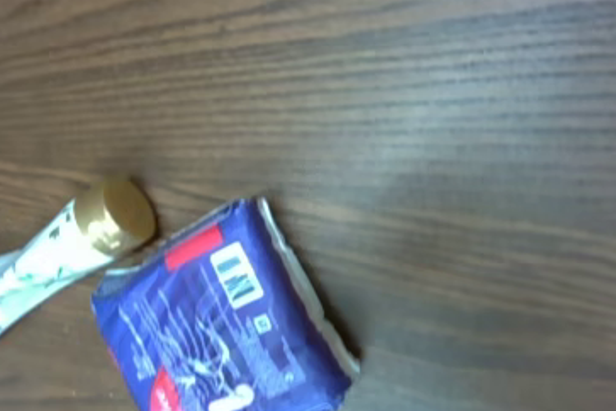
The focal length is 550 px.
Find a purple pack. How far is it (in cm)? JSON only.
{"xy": [235, 360], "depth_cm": 31.0}
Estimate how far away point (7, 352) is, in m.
0.433
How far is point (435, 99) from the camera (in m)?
0.317
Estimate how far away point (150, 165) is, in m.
0.376
